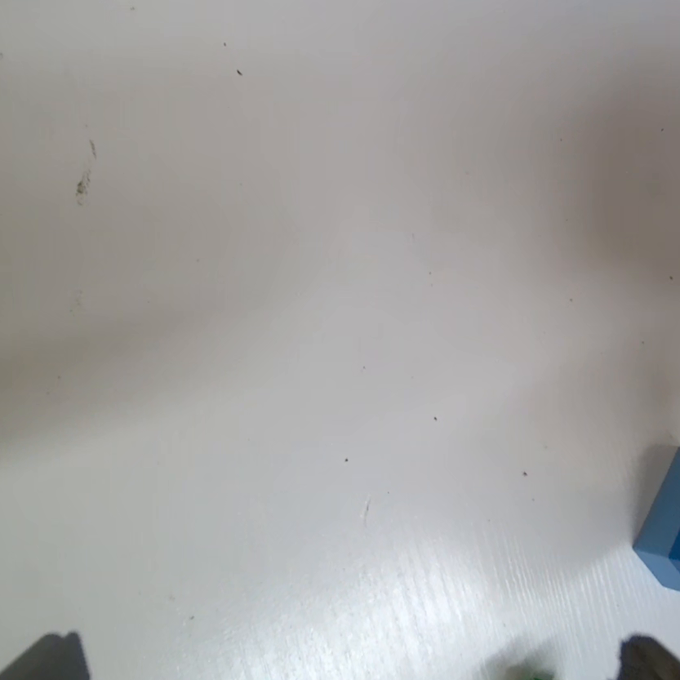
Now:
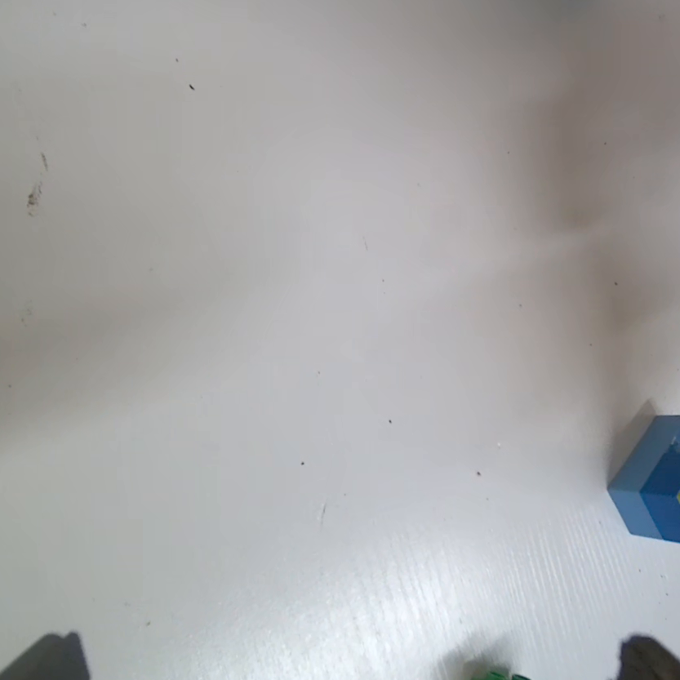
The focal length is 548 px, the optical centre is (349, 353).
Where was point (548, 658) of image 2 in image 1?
[593, 664]
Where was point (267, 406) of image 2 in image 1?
[311, 401]
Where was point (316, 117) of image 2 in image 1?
[364, 104]
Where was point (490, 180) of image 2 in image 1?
[541, 169]
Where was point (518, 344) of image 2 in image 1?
[568, 340]
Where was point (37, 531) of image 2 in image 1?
[85, 523]
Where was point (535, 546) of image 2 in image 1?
[581, 550]
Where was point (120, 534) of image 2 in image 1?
[165, 528]
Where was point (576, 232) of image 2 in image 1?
[630, 224]
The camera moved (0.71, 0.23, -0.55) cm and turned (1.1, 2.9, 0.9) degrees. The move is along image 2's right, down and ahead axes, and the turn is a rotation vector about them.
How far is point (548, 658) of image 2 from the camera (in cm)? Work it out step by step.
Match in image 1: (593, 664)
Lens distortion: small, but non-square pixels can throw off triangulation
Depth ≈ 26.6 cm
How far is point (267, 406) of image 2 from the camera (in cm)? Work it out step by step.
Match in image 1: (311, 401)
Lens distortion: small
Corrected for the turn = (311, 401) rotated by (-1.1, -2.9, -0.9) degrees = (284, 413)
Parallax in x = 284 - 267 = 17 px
Pixels from centre = 284 - 349 = -65 px
Depth = (focal length · move right - pixels from centre · move ahead) / parallax = (548 · 0.71 - (-65) · (-0.55)) / 17 = (389.08 - 35.75) / 17 = 353.33 / 17 = 20.8 cm
